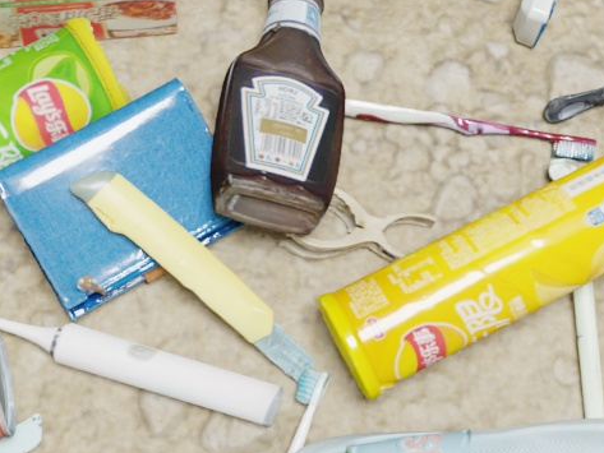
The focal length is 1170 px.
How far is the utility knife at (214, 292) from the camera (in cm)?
71.8
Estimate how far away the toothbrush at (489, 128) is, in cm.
79.8
